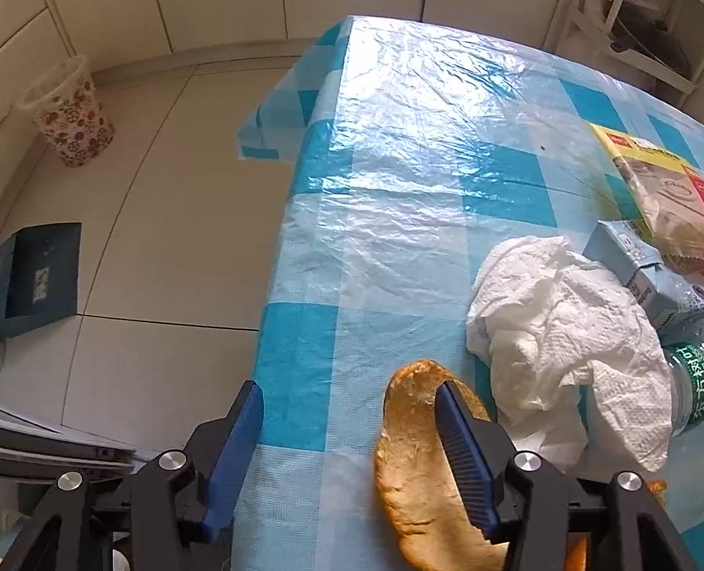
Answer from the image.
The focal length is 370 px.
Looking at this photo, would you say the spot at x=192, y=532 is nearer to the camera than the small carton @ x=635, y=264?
yes
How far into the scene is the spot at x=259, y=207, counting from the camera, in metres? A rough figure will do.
0.69 m
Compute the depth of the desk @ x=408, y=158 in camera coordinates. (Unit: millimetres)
183 mm
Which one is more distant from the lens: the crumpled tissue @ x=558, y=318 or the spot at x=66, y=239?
the spot at x=66, y=239
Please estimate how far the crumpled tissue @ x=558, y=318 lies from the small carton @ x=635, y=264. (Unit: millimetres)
39 mm
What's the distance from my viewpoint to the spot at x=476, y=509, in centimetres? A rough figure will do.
7 cm
